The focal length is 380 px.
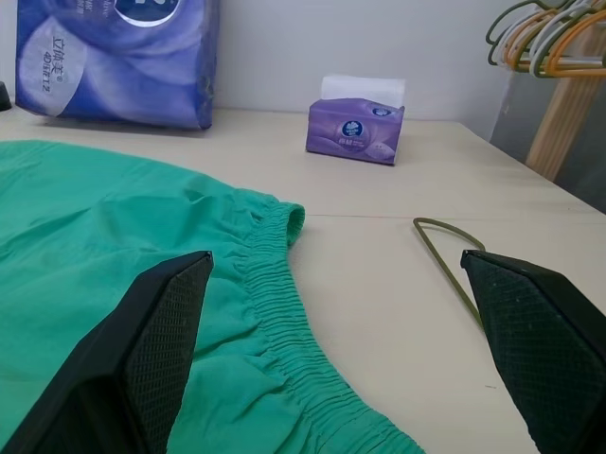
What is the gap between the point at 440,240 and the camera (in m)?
0.31

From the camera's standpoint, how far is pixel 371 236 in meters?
0.31

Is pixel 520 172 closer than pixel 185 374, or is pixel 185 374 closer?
pixel 185 374

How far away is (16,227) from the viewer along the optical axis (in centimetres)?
23.9

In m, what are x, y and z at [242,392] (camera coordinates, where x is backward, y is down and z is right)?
(-0.150, 0.067, -0.022)

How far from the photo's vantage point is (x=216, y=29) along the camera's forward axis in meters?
0.57

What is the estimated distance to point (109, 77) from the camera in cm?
47.4

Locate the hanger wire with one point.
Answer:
(440,250)

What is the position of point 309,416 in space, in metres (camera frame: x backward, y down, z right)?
(-0.151, 0.077, 0.005)

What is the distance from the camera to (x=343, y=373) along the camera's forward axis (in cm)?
18.9

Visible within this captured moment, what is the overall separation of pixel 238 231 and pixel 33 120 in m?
0.44

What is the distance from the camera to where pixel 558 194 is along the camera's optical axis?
0.43 m

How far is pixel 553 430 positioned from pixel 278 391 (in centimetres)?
11.1

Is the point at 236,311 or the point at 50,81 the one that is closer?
the point at 236,311

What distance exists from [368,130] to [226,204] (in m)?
0.25

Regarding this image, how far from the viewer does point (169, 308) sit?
7.4cm

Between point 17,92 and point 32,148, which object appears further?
point 17,92

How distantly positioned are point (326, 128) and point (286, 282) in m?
0.30
